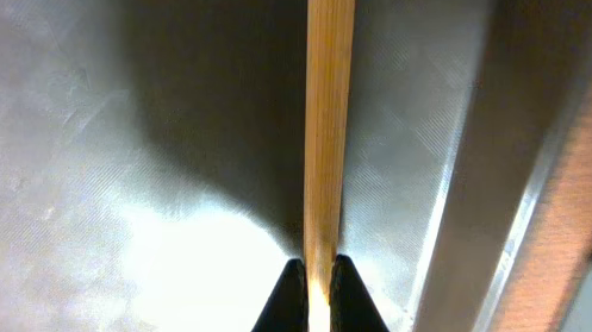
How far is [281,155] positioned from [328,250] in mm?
27

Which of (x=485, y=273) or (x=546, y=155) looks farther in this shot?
(x=485, y=273)

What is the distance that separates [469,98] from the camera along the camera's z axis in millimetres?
83

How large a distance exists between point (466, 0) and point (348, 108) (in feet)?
0.103

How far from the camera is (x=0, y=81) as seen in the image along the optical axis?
7.8 centimetres

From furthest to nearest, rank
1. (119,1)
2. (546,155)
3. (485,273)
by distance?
1. (485,273)
2. (546,155)
3. (119,1)

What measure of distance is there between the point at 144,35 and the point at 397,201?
2.69 inches

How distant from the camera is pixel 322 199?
9.0cm

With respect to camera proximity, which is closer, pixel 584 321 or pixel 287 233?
pixel 287 233

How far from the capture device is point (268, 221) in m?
0.097

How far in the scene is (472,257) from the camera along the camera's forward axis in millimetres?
109

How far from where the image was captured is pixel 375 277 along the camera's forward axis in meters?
0.110

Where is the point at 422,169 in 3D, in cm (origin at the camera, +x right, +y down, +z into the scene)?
(3.1, 0.1, 9.3)

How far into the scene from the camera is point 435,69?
0.261ft

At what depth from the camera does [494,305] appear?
0.395 feet

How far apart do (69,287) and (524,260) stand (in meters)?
0.126

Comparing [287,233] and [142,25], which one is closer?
[142,25]

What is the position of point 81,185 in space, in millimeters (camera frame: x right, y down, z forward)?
(-49, 4, 90)

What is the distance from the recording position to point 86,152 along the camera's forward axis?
86mm

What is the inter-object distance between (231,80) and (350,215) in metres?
0.045

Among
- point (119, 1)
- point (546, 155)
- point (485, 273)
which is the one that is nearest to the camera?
point (119, 1)

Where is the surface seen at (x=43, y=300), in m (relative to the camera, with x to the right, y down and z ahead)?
(-0.066, 0.035, 0.105)
